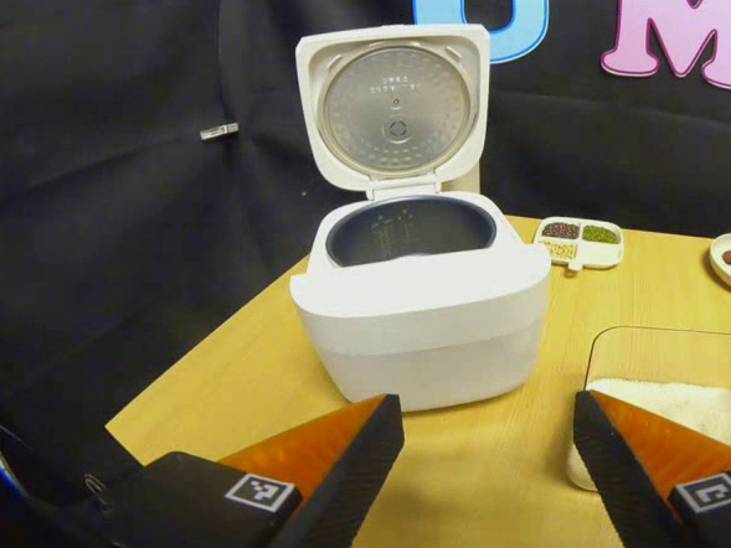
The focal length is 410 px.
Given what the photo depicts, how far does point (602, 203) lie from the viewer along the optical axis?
676mm

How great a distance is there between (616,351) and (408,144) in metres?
0.409

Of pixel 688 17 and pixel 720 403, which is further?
pixel 688 17

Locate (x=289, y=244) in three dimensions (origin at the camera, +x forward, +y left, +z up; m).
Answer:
(1.101, 0.215, 0.086)

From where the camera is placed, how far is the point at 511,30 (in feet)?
1.897

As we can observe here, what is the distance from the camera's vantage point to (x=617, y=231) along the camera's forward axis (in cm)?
60.6

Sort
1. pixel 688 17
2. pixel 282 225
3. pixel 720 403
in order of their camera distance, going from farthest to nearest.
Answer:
1. pixel 282 225
2. pixel 688 17
3. pixel 720 403

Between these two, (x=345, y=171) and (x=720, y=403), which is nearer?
(x=720, y=403)

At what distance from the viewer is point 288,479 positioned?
0.321ft

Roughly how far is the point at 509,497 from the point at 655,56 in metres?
0.803

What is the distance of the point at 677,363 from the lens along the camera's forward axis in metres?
0.354

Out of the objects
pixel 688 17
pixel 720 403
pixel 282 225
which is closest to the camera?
pixel 720 403

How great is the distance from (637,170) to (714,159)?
16.5 centimetres

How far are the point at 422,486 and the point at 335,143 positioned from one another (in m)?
0.466

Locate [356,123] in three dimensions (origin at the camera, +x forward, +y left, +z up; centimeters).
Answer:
(48.3, 2.0, 21.8)

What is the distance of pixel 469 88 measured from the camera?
0.434 metres

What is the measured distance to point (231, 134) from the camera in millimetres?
949

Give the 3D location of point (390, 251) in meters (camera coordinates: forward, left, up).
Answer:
(0.581, -0.036, 0.038)

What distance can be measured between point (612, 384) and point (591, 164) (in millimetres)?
518

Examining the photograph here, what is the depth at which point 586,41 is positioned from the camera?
52.1 cm

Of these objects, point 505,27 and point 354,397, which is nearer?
point 354,397

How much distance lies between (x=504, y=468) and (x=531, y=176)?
0.629m

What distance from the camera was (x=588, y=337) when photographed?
0.438 meters
